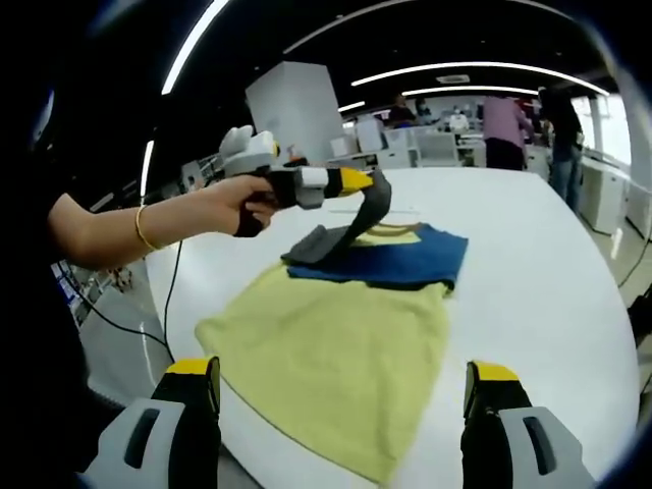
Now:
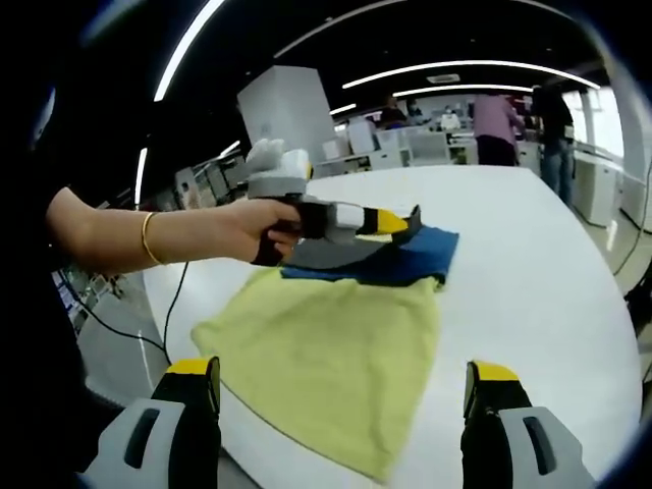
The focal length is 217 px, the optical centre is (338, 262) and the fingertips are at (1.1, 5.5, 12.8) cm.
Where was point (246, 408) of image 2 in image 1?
[249, 408]
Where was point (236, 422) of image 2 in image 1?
[239, 422]
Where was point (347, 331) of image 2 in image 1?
[354, 334]
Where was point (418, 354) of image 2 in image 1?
[424, 359]
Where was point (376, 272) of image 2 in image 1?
[384, 275]
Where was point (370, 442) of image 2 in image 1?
[375, 447]
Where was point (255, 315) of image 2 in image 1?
[260, 314]
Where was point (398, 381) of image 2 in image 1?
[405, 387]
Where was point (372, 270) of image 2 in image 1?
[379, 272]
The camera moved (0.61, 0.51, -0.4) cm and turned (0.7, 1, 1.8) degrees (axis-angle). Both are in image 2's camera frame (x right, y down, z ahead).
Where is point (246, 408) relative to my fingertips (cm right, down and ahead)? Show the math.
Same point in image 1: (249, 408)
Lens distortion: too large to triangulate
Estimated depth ≈ 18.3 cm
Right of the camera ≈ -10.2 cm
Down from the camera ≈ 16.0 cm
Offset = (right, down, depth) - fingertips = (-10.2, 16.0, 18.3) - (1.1, 5.5, 12.8) = (-11.3, 10.5, 5.5) cm
Between the fingers? no
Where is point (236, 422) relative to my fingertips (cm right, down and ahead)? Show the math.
Same point in image 1: (239, 422)
Lens distortion: too large to triangulate
Estimated depth ≈ 16.7 cm
Right of the camera ≈ -11.0 cm
Down from the camera ≈ 17.2 cm
Offset = (right, down, depth) - fingertips = (-11.0, 17.2, 16.7) - (1.1, 5.5, 12.8) = (-12.1, 11.7, 3.9) cm
Between the fingers? no
